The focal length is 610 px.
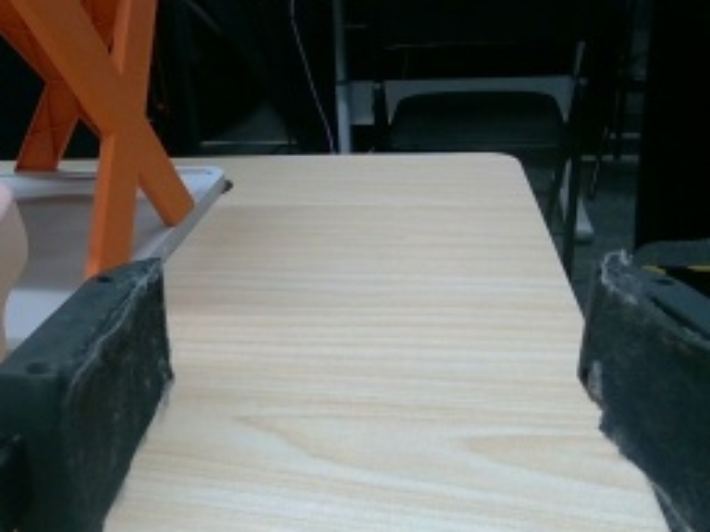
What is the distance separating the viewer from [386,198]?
43.6 centimetres

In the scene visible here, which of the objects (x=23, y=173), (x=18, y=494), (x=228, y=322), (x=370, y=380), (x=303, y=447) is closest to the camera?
(x=18, y=494)

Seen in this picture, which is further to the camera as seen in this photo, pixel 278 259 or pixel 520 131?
pixel 520 131

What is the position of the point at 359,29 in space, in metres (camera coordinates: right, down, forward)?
(0.012, -0.781, 1.971)

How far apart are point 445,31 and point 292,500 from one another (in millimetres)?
1187

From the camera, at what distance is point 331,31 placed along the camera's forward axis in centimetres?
210.1

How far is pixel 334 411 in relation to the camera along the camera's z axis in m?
0.236

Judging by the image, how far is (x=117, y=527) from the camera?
190 millimetres

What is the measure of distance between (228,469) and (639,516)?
0.133 m

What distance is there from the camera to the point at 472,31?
1226 mm

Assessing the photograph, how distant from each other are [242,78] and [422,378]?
230.0cm

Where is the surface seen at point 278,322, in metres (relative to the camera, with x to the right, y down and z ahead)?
(-0.038, 0.028, 0.294)

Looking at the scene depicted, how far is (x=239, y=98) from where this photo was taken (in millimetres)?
2400

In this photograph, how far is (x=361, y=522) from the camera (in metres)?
0.191

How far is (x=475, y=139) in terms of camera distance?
50.96 inches

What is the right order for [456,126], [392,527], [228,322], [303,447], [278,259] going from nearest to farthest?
[392,527] < [303,447] < [228,322] < [278,259] < [456,126]

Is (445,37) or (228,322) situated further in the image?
(445,37)

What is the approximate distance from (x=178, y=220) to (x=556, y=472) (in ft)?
0.879

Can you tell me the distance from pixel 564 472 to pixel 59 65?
0.259m

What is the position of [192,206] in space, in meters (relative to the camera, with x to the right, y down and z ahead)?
(-0.110, -0.040, 0.402)

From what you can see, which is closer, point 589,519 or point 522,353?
point 589,519

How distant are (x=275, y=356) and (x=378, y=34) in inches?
43.52

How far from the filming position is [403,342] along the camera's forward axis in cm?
27.7
